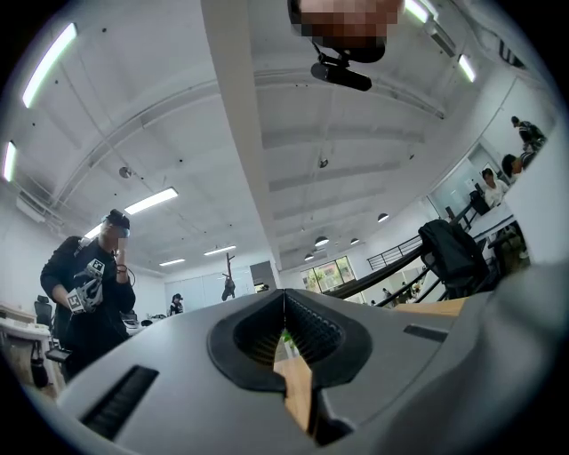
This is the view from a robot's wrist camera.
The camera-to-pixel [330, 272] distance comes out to 728 centimetres.
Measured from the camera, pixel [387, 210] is 622 centimetres away.
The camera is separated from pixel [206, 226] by 437 centimetres.
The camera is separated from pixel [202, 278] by 531 centimetres.
